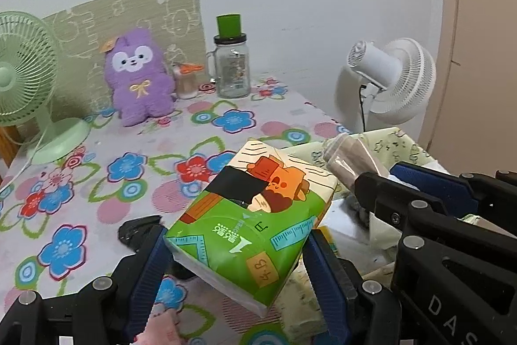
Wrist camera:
Query: I'm wondering whether the green pack is less wide than 10 cm.
Options: Yes | No
Result: Yes
Query: In three-dimensional space, how far apart are the green pack at <243, 234> and the purple plush toy at <138, 79>?
Options: 24.2 cm | 50.3 cm | 11.6 cm
Result: 50.3 cm
Query: Identify whichever of the purple plush toy and the green pack lies farther from the camera.
Options: the purple plush toy | the green pack
Result: the purple plush toy
